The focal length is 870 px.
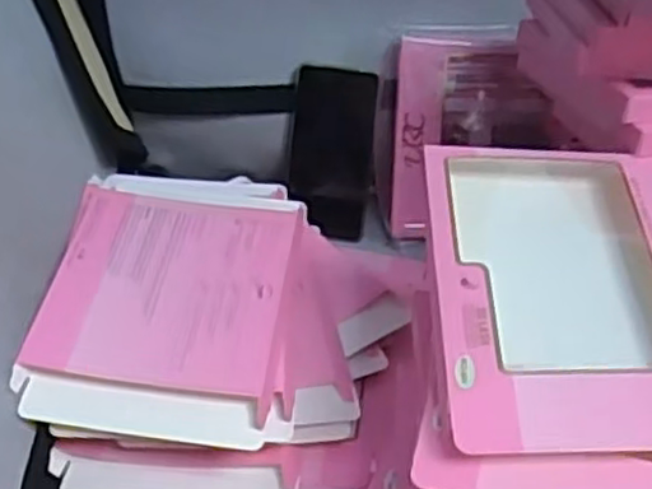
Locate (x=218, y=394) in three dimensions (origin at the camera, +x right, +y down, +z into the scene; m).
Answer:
(-0.069, 0.097, 0.559)

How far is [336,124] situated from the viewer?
2.577 feet

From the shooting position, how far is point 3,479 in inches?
20.13

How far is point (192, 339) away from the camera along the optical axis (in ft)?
1.923

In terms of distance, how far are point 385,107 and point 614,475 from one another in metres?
0.434

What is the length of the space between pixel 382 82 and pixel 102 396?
0.376 m

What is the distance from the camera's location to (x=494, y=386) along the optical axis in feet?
1.439

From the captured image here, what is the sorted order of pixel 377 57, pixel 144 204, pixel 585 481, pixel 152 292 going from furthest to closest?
pixel 377 57 > pixel 144 204 > pixel 152 292 > pixel 585 481

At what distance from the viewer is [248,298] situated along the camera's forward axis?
613 mm

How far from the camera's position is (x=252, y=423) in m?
0.550

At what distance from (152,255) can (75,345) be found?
9.7cm

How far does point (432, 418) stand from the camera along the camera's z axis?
0.449m

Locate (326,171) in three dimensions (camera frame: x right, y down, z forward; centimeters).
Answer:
(0.1, -6.8, 80.4)

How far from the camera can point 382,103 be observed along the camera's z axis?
0.779 meters

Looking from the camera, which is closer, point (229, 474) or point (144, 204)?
point (229, 474)

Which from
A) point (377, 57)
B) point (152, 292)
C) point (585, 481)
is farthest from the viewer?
point (377, 57)

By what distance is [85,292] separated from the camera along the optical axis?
60.3cm

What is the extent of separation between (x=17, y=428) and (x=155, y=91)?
0.358 m

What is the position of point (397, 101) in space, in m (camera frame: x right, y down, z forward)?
(0.065, -0.129, 0.785)

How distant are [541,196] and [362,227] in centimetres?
27.3

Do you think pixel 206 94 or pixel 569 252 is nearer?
pixel 569 252

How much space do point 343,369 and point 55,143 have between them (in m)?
0.284
